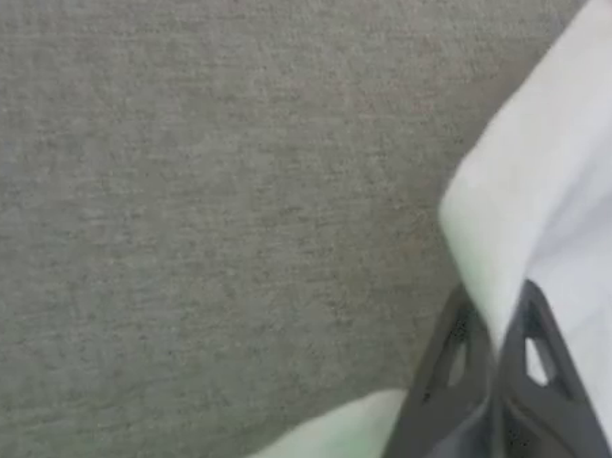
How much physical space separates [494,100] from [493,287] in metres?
0.079

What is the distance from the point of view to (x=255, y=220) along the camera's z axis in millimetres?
135

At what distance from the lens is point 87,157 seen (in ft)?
0.435

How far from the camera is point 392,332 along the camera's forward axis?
0.132 meters

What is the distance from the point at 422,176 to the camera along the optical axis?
14.6 centimetres

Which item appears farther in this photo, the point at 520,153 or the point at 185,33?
the point at 185,33

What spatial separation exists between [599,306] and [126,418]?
0.301 ft

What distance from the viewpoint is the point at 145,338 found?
0.123 metres

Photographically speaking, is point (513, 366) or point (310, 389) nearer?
point (513, 366)

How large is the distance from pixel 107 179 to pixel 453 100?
0.077 meters

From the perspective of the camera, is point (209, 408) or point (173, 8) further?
point (173, 8)

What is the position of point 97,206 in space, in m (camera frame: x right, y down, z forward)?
(-0.036, -0.004, 0.129)

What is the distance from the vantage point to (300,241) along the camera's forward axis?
0.442 feet

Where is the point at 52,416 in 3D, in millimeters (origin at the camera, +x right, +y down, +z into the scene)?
(-39, 30, 116)

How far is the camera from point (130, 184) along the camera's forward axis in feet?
0.434

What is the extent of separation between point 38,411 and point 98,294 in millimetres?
21

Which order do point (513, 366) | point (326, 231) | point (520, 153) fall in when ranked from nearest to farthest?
point (513, 366) → point (520, 153) → point (326, 231)

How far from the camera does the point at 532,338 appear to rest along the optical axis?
0.091 m

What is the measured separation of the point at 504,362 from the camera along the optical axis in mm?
83

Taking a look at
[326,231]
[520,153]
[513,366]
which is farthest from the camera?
[326,231]

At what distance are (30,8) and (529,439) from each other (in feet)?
0.402

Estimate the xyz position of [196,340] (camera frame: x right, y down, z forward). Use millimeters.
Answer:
(-19, 20, 124)

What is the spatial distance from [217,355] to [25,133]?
5.2cm
